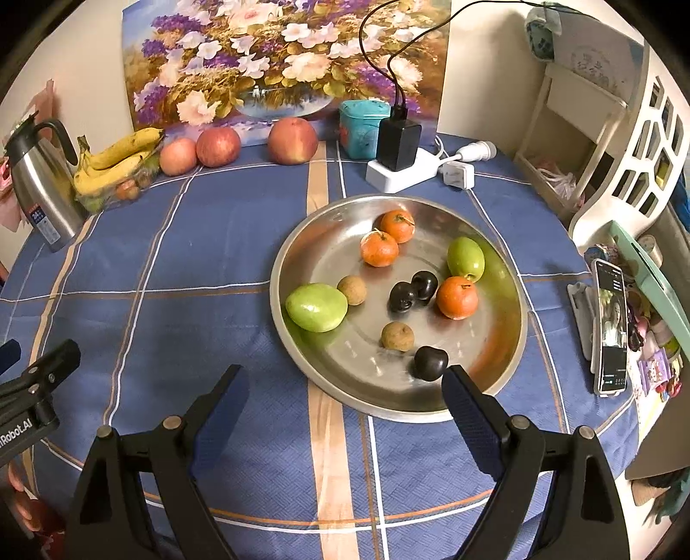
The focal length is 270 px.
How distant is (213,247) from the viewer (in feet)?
0.89

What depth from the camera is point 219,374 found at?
19.9 centimetres

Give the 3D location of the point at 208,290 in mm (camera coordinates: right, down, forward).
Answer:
(-136, -6, 241)

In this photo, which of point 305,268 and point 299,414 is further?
point 305,268

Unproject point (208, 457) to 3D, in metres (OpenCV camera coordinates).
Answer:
(-0.042, 0.050, 0.064)

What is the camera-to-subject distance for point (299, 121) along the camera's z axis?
1.072 feet

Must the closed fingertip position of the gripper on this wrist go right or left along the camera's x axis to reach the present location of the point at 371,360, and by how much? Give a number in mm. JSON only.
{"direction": "right", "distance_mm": 21}

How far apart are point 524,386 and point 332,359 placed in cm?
18.5

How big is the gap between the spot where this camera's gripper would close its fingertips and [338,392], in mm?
46

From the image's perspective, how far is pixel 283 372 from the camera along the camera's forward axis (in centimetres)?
20.4

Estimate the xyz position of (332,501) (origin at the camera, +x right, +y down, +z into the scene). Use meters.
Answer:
(-0.008, 0.149, 0.150)

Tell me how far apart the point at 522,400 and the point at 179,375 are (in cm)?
31.2

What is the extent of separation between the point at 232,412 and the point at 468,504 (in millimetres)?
194

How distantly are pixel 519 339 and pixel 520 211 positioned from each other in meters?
0.27

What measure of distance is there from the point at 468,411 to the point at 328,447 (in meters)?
0.13

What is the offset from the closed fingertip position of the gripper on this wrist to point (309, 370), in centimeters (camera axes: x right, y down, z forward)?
(-2.4, 1.4, 4.4)

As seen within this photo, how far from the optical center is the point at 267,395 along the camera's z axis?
0.631ft

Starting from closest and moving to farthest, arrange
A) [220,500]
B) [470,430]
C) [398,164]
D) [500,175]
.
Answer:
1. [470,430]
2. [220,500]
3. [398,164]
4. [500,175]

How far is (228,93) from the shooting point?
1.059ft

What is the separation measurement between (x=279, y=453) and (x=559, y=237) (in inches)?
19.12

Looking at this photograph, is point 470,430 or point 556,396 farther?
point 556,396

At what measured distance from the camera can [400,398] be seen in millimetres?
189

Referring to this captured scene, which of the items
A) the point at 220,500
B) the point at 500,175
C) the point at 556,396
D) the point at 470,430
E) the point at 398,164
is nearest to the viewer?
the point at 470,430

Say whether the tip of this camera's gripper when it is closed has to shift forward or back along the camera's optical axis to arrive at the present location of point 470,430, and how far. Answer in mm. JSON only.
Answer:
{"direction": "back", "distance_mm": 52}

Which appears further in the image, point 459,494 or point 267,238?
point 267,238

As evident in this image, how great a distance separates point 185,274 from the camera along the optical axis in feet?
0.82

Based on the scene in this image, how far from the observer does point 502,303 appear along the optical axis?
0.752 ft
